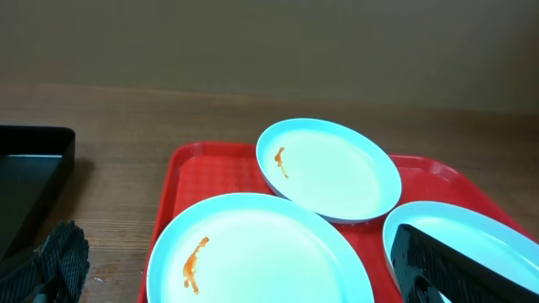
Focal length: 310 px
Operator: Is the smeared plate near [275, 256] less than 50 centimetres from where the fingers end? Write 1 for yes and 0 for no.
Robot: 1
Operator: Is the black tray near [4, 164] less than 67 centimetres from where the fingers end? Write 1 for yes and 0 for no.
Robot: 1
